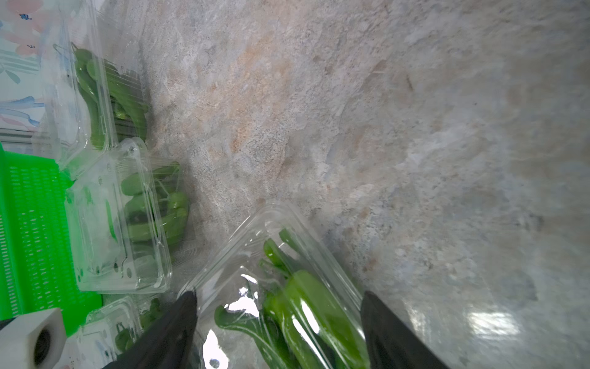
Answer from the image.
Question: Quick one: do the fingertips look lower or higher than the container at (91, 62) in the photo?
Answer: lower

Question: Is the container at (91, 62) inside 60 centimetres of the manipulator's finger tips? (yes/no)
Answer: yes

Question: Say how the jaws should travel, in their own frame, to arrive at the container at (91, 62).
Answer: left by 21.2 centimetres, up by 9.9 centimetres and forward by 19.4 centimetres

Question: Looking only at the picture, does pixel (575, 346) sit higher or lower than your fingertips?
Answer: lower

